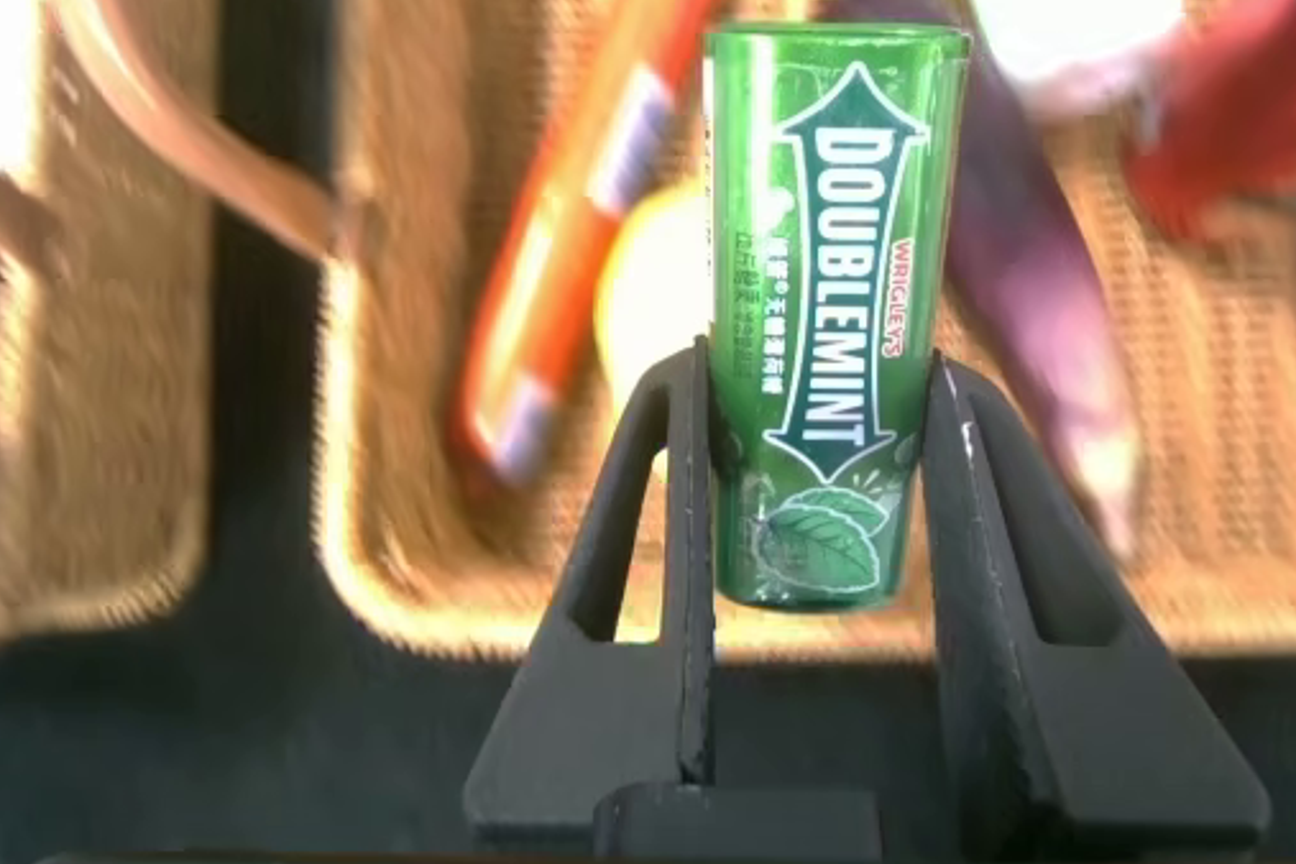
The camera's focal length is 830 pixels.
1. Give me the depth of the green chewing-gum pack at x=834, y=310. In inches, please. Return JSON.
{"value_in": 4.0}
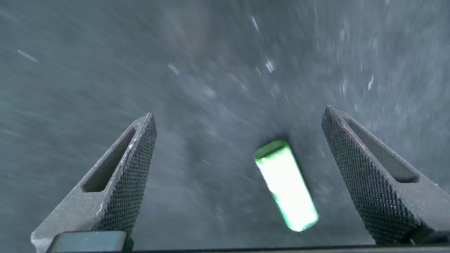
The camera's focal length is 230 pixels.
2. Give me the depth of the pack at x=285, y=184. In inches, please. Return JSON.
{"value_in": 7.6}
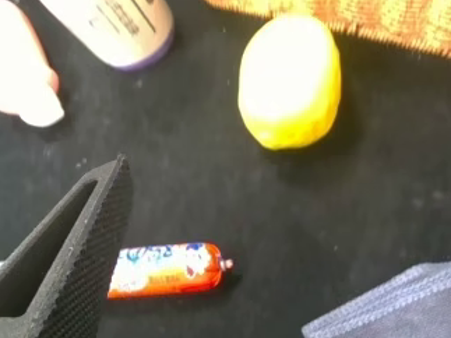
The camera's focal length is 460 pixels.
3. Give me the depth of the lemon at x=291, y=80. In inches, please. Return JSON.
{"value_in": 9.9}
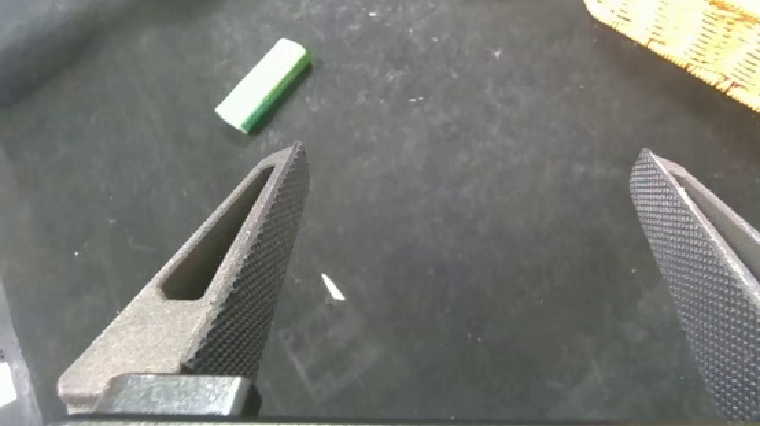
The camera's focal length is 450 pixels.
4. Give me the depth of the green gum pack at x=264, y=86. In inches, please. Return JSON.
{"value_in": 13.6}
